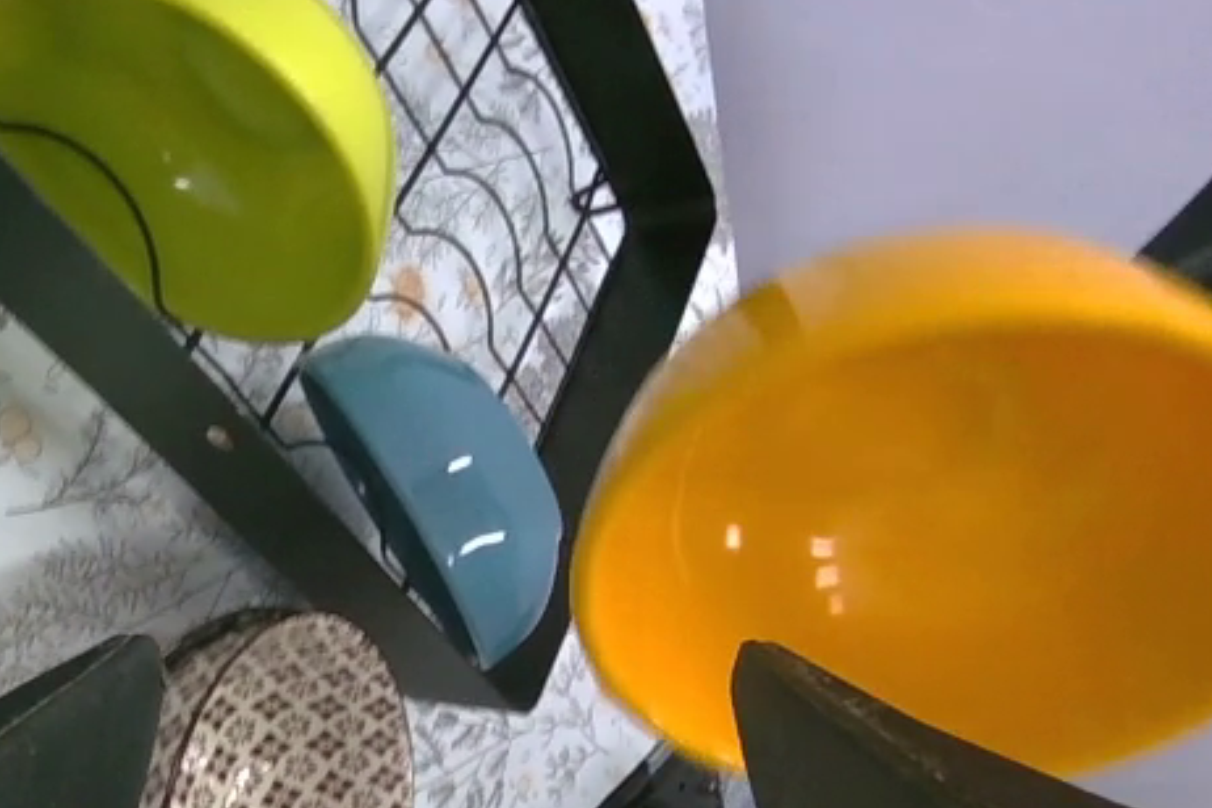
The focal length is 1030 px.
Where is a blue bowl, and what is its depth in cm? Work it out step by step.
Pixel: (436, 457)
Edge pixels: (366, 336), (534, 623)
Apparent span = √((534 − 366)² + (623 − 336)²) = 333 px
Physical span ≈ 10.0 cm
Depth = focal length × physical span ÷ apparent span = 1030 × 10.0 ÷ 333 = 30.9 cm
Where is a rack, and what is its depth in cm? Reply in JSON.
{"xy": [546, 142], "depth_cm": 47.7}
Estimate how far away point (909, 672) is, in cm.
19.4
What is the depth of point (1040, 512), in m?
0.180
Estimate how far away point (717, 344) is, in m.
0.140
